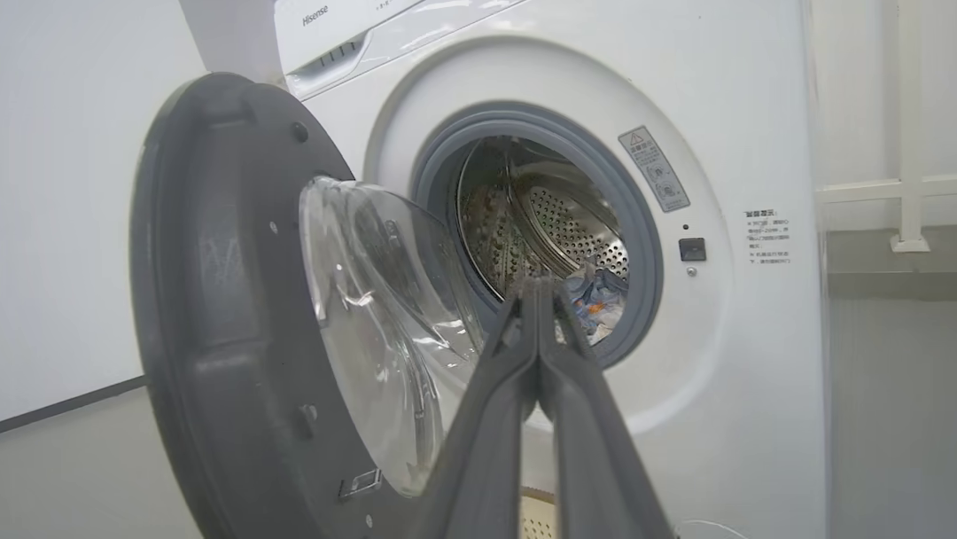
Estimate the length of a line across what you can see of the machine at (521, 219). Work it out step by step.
True size ~ 39.6 cm
Edge pixels: (133, 219), (813, 219)
Size in the image = 813 - 133 = 680 px
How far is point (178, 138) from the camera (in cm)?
21.0
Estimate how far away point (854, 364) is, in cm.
80.8
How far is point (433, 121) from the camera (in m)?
0.48
